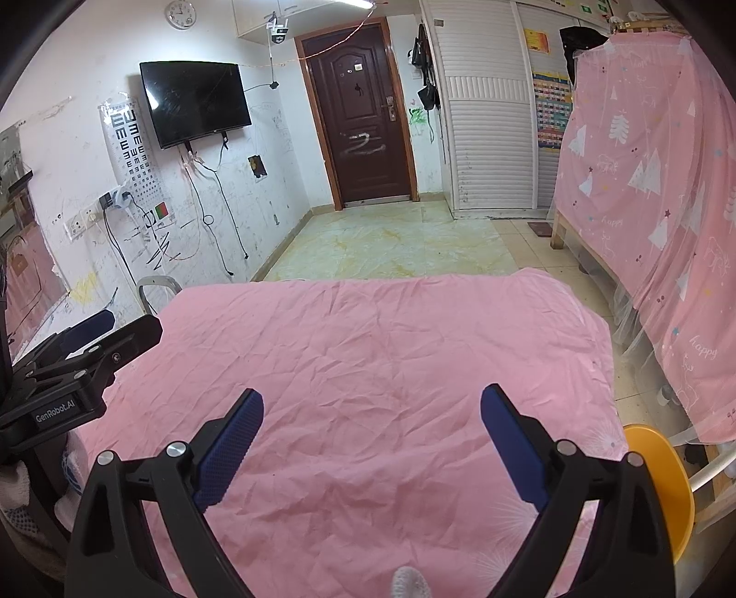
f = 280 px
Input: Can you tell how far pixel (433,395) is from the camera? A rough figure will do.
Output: 20 centimeters
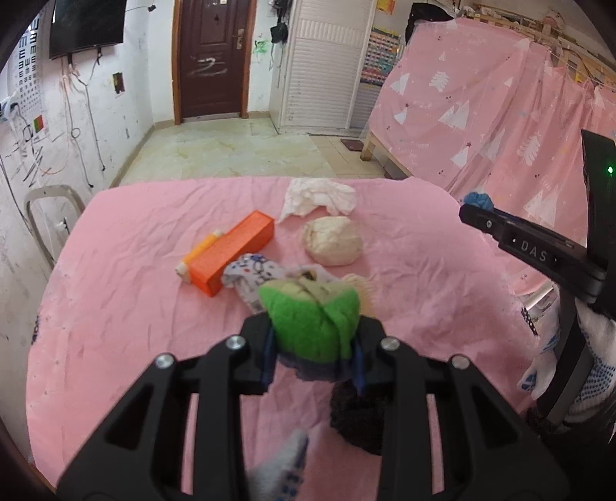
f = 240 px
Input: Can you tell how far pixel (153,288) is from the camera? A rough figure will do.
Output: 17 centimeters
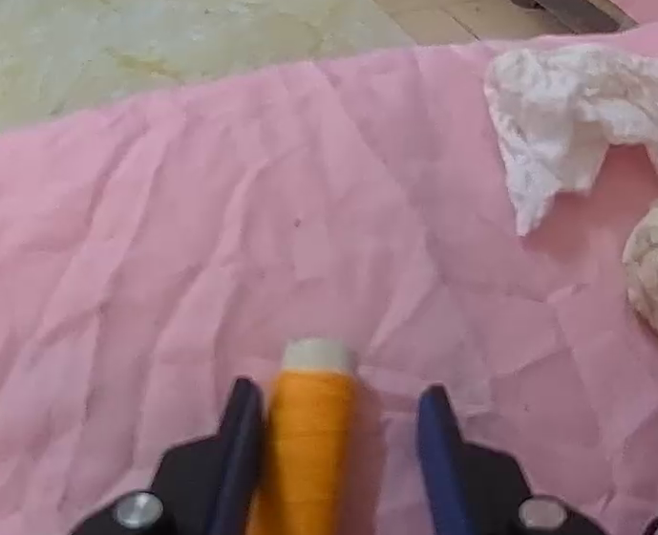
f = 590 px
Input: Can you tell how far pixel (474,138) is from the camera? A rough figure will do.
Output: 18 centimeters
